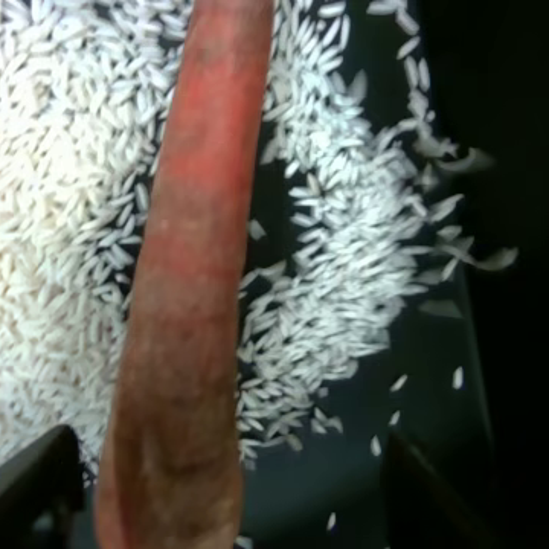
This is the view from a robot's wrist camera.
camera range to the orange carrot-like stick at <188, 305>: 10.5 centimetres
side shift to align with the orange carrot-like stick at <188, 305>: Left 0.9 centimetres
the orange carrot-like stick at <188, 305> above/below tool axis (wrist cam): Up 2.0 centimetres
